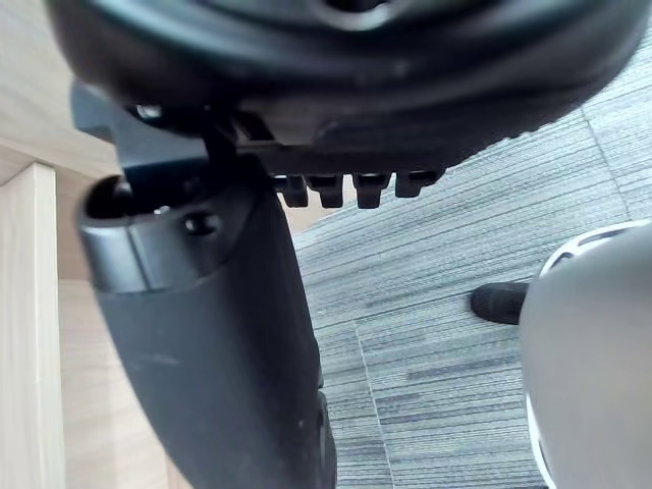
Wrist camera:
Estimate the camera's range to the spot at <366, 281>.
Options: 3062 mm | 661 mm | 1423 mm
661 mm
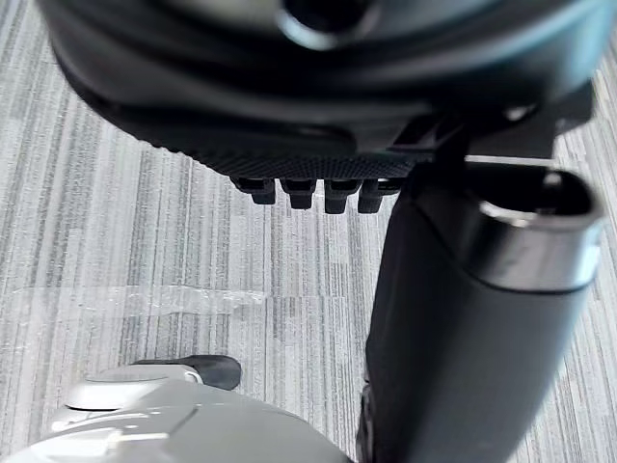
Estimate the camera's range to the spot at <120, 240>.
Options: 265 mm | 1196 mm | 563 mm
563 mm
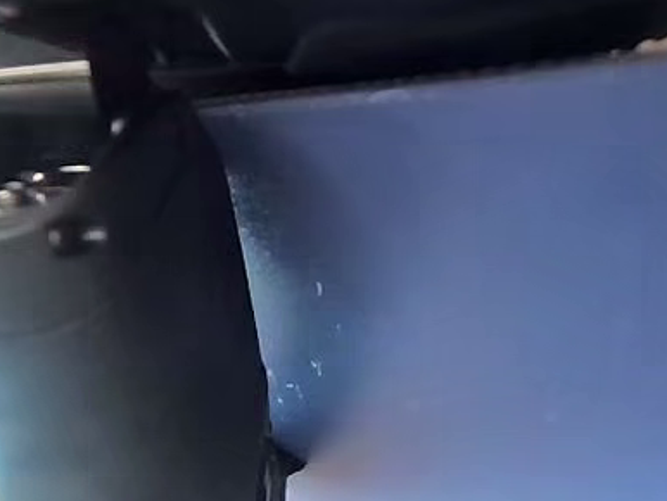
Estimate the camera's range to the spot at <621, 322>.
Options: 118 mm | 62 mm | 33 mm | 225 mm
62 mm
